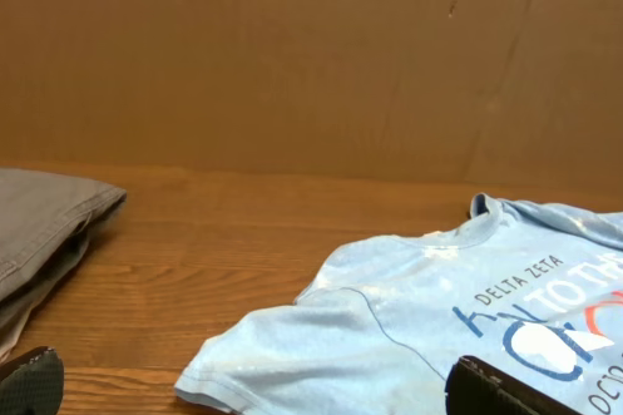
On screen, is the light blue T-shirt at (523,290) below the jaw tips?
No.
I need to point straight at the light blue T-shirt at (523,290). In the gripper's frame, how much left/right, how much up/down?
Right: 10.5 inches / down: 6.5 inches.
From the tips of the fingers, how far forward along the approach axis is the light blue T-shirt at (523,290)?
~10.6 inches.
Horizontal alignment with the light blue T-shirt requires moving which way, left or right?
Right.
